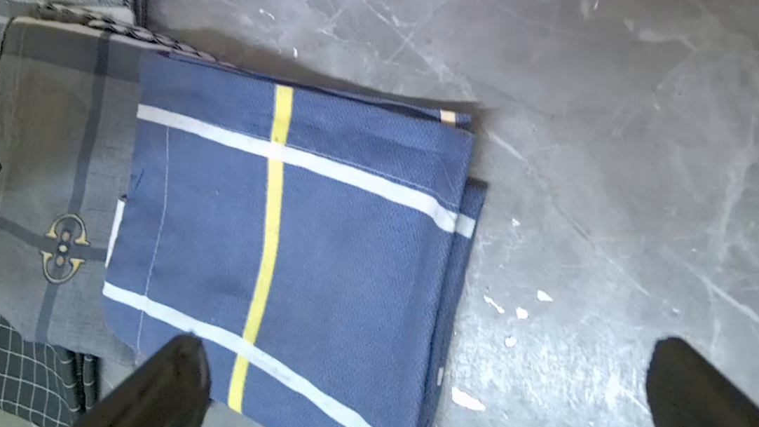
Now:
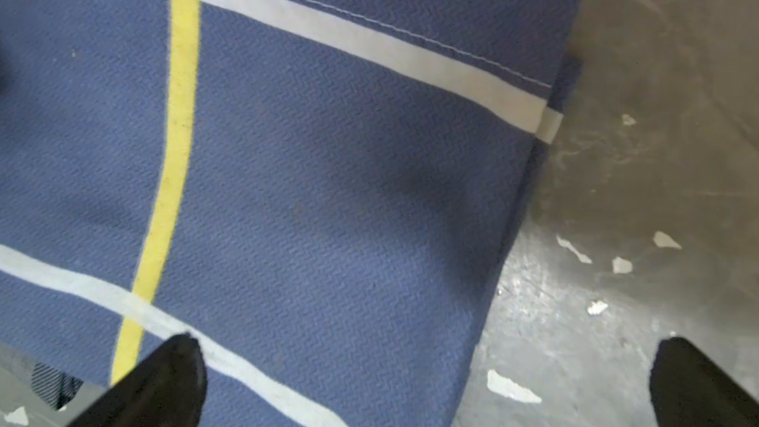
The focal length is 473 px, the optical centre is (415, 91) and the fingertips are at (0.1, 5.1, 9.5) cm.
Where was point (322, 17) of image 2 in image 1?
[345, 168]
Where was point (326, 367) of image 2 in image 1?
[354, 383]
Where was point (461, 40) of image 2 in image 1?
[416, 179]
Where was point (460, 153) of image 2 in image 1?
[419, 244]
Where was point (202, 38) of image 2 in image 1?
[285, 181]
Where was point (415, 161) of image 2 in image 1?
[398, 250]
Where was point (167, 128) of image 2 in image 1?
[265, 234]
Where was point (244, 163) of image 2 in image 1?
[306, 254]
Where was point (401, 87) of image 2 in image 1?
[387, 206]
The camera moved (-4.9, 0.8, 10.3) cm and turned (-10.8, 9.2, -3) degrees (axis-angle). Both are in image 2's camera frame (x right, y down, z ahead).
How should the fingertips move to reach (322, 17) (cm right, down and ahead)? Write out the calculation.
Match in image 1: (345, 168)
Lens distortion: small
Corrected for the turn = (345, 168) rotated by (10.8, -9.2, 3) degrees = (264, 73)
Disparity in x = 264 - 322 = -58 px
Pixels from centre = 264 - 415 = -151 px
Depth = (focal length * move right - pixels from centre * move ahead) / disparity = (473 * (-4.9) - (-151) * 10.3) / (-58) = (-2317.7 - (-1555.3)) / (-58) = -762.4 / (-58) = 13.1 cm
Right of the camera ~ -2.6 cm
Down from the camera ~ -1.9 cm
Offset = (right, down, depth) - fingertips = (-2.6, -1.9, 13.1) - (0.1, 5.1, 9.5) = (-2.7, -7.0, 3.6) cm
Is that point where the fingertips would close? no
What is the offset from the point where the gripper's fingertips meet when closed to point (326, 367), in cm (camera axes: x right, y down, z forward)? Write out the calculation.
Match in image 1: (354, 383)
Lens distortion: small, but non-square pixels can throw off triangulation
Depth by eye ~ 14.4 cm
Right of the camera ~ -2.7 cm
Down from the camera ~ 7.8 cm
Offset = (right, down, depth) - fingertips = (-2.7, 7.8, 14.4) - (0.1, 5.1, 9.5) = (-2.8, 2.7, 4.9) cm
Is that point where the fingertips would close? no
